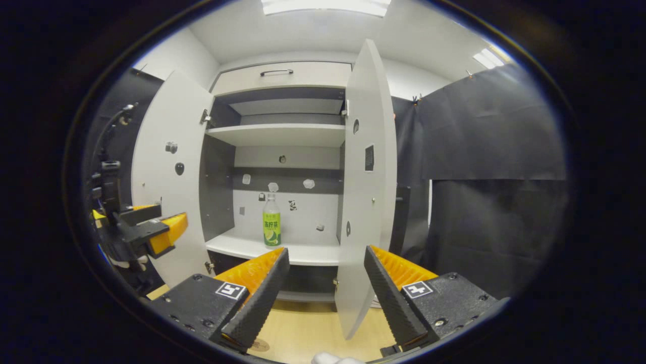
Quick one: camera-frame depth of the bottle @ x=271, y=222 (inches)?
About 20.4 inches.
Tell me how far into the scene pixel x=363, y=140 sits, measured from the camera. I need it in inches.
The depth is 10.4 inches.
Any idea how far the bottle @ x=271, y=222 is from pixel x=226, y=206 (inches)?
10.0 inches or so.
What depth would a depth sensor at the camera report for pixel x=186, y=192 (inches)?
Its depth is about 13.6 inches.
